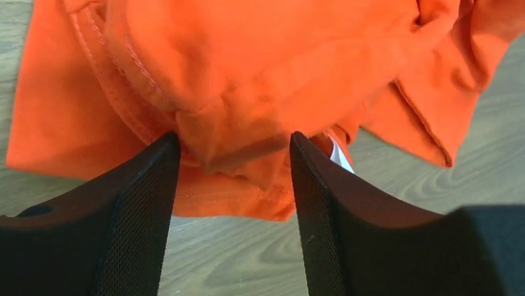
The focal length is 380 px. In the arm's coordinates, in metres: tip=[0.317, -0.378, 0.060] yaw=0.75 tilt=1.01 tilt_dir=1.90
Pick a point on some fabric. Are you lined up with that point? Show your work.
Fabric: at (378, 28)
Going straight down, the gripper lands at: (233, 136)
Offset right in the picture: about 0.090 m
Offset up in the picture: about 0.051 m
Picture right, in the arm's axes = (cos(yaw), sin(yaw)) = (cos(0.75), sin(0.75)) = (0.732, 0.682)
Picture up, in the arm's axes = (-sin(yaw), cos(yaw)) = (-0.682, 0.732)
Move = offset right * picture right + offset up * picture up = 0.090 * (0.732, 0.682) + 0.051 * (-0.682, 0.732) = (0.031, 0.099) m
Target = tip + move = (0.317, -0.378) + (0.031, 0.099) = (0.348, -0.279) m
Distance to move = sqrt(0.031^2 + 0.099^2) = 0.104 m
Lined up (within 0.02 m)? 0.104 >= 0.02, so no
